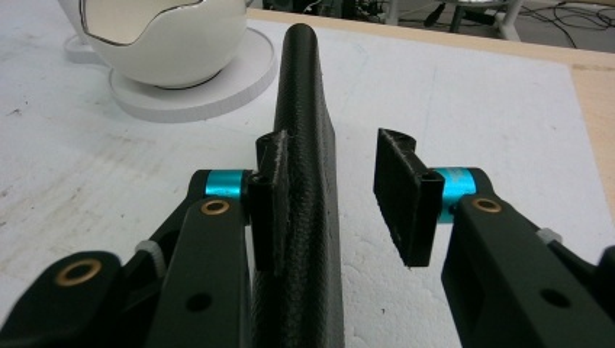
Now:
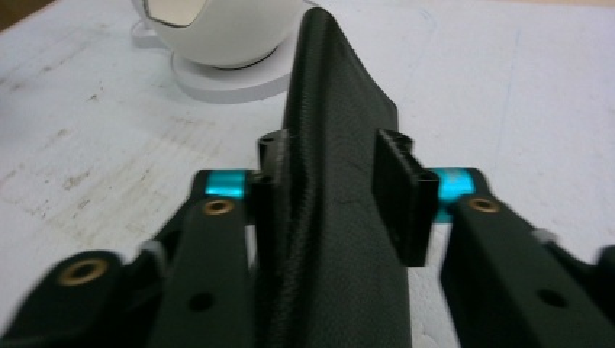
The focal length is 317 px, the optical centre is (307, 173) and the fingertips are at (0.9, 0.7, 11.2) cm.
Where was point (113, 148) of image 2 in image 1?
[38, 166]
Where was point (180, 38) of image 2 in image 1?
[121, 56]
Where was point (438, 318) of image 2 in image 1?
[368, 321]
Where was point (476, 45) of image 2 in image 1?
[401, 78]
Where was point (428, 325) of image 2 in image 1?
[359, 327]
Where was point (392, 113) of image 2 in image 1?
[333, 134]
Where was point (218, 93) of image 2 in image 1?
[159, 112]
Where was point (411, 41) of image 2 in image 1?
[346, 71]
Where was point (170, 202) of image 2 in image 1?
[104, 221]
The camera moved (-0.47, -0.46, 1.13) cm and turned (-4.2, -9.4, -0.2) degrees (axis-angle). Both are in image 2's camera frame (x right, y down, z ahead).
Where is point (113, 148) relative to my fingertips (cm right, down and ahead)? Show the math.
Match in image 1: (38, 166)
Lens distortion: small
With the camera's turn undone = (38, 166) rotated by (4.2, 9.4, 0.2) degrees = (116, 144)
Parallax in y = 144 - 148 = -4 px, too small to triangulate
Depth by eye: about 26.7 cm
Right of the camera: about -16.5 cm
Down from the camera: about -2.1 cm
From the fingertips = (right, down, depth) - fingertips = (-16.5, -2.1, 26.7) - (0.9, 0.7, 11.2) = (-17.4, -2.8, 15.5) cm
Between the fingers? no
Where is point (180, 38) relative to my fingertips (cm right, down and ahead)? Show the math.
Match in image 1: (121, 56)
Lens distortion: small
With the camera's turn undone = (121, 56) rotated by (4.2, 9.4, 0.2) degrees = (182, 39)
Parallax in x = 182 - 180 = 2 px, too small to triangulate
Depth by eye: about 23.7 cm
Right of the camera = (x - centre x) * depth / focal length = (180 - 307) * 23.7 / 317 = -9.5 cm
Down from the camera = (y - centre y) * depth / focal length = (38 - 173) * 23.7 / 317 = -10.1 cm
From the fingertips = (right, down, depth) - fingertips = (-9.5, -10.1, 23.7) - (0.9, 0.7, 11.2) = (-10.4, -10.8, 12.5) cm
Between the fingers? no
